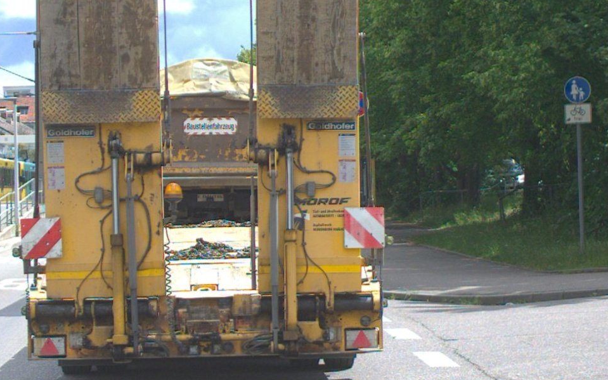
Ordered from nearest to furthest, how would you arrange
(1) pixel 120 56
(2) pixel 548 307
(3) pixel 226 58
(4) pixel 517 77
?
1. (1) pixel 120 56
2. (2) pixel 548 307
3. (3) pixel 226 58
4. (4) pixel 517 77

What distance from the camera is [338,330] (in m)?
15.1

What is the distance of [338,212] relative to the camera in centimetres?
1495

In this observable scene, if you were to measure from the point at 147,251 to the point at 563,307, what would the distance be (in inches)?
422

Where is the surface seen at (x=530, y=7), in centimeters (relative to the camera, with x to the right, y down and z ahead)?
(360, -288, 3466)

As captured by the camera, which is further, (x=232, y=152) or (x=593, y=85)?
(x=593, y=85)

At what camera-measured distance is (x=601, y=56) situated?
34879 millimetres

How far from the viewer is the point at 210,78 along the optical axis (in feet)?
85.5

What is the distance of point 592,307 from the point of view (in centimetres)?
2391

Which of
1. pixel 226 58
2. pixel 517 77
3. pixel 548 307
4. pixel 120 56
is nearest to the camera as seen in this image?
pixel 120 56

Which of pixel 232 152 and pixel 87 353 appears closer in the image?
pixel 87 353

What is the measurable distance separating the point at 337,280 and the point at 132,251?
4.69 ft

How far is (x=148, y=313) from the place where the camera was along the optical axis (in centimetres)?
1469

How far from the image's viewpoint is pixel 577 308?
24.5m

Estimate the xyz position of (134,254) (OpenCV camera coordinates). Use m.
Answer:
(-1.16, 0.44, 14.79)

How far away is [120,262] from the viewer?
14.9 meters

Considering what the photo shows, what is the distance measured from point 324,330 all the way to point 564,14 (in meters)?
20.1

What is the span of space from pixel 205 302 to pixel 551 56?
19671mm

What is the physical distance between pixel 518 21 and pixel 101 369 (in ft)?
64.6

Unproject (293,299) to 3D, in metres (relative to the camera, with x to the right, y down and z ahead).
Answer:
(-0.07, 0.75, 14.88)

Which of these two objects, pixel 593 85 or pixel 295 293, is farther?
pixel 593 85

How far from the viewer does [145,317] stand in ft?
48.7

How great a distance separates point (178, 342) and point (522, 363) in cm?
381
